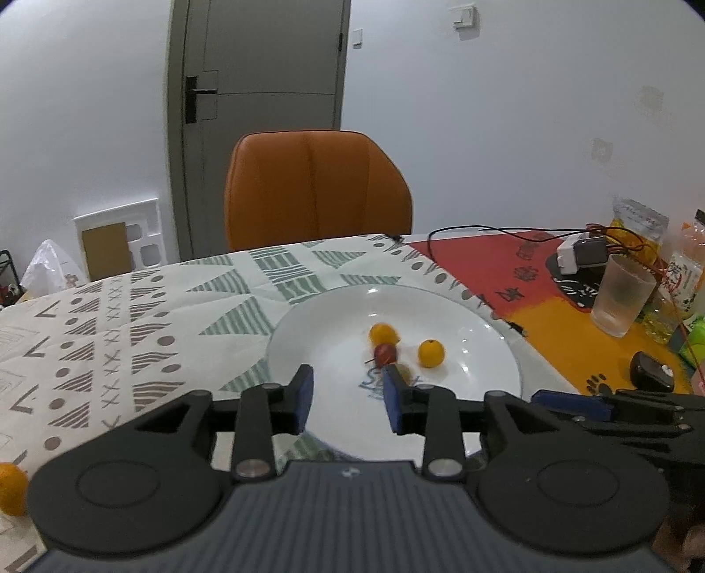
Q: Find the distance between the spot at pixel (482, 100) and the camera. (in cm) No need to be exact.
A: It's roughly 82 cm from the lens.
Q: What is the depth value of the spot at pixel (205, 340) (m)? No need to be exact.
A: It's about 0.30 m away.
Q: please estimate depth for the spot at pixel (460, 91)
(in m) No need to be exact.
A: The spot at pixel (460, 91) sits about 0.88 m away.
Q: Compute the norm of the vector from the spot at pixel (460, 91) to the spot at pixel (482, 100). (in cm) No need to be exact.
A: About 10 cm, straight-line.
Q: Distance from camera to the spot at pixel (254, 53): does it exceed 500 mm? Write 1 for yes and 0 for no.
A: 1
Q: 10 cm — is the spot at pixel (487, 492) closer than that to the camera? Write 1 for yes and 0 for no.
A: 1
